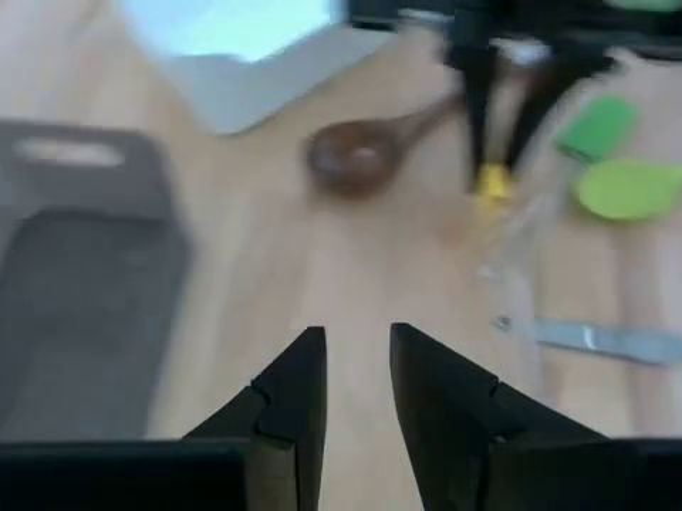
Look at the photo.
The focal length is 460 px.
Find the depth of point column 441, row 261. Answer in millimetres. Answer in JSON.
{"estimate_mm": 292}
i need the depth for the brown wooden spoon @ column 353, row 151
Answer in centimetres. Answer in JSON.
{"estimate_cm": 30.6}
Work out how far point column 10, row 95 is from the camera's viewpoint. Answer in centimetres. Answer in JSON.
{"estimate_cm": 34.3}
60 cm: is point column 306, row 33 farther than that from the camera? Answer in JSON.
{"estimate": false}
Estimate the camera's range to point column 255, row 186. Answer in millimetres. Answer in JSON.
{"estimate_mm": 312}
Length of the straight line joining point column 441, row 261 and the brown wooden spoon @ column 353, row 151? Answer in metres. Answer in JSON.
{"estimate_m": 0.092}
